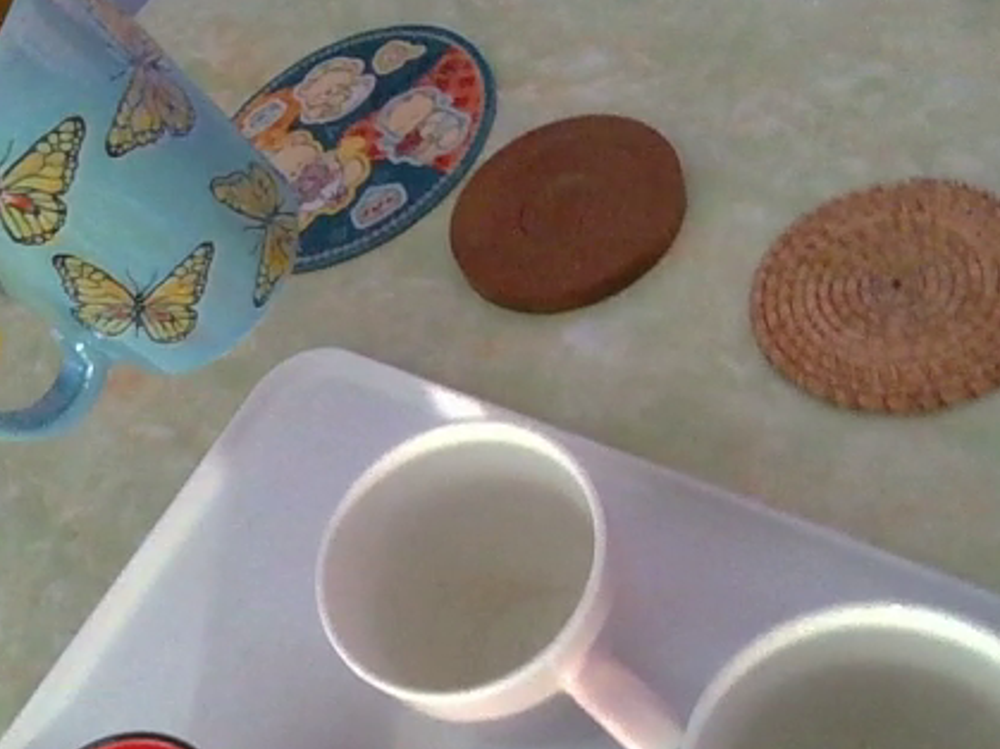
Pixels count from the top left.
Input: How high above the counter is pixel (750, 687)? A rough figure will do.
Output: Its height is 4 inches.
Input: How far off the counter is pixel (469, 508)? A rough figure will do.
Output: Its height is 3 inches.
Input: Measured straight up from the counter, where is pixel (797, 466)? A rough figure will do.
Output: It's 0 inches up.
